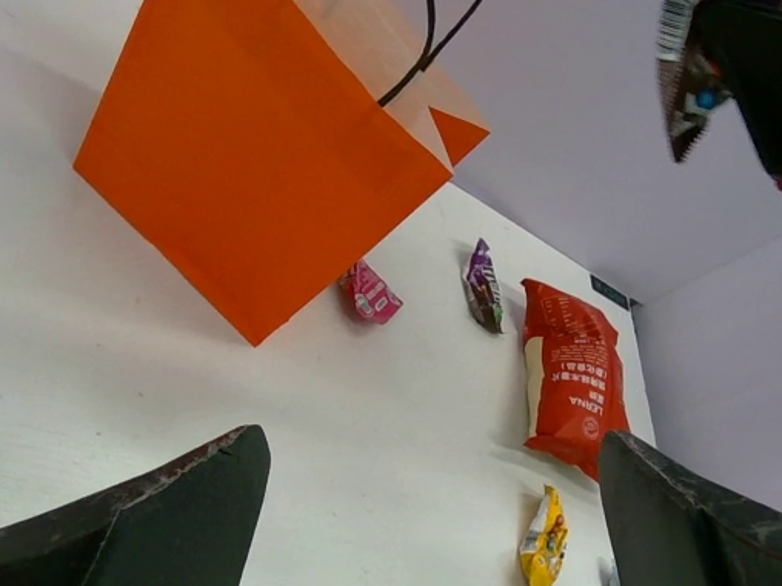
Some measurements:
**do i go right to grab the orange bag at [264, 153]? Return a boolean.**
False

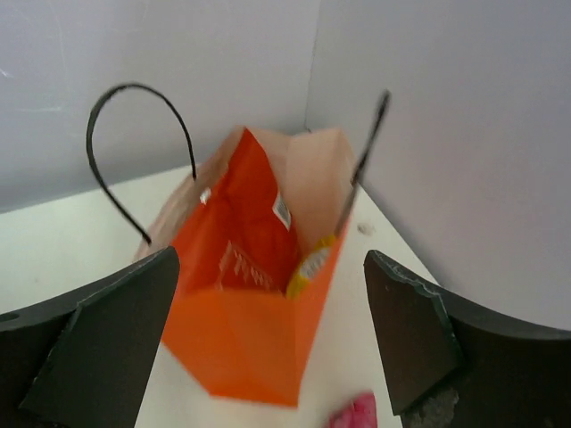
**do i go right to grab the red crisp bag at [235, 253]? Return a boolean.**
False

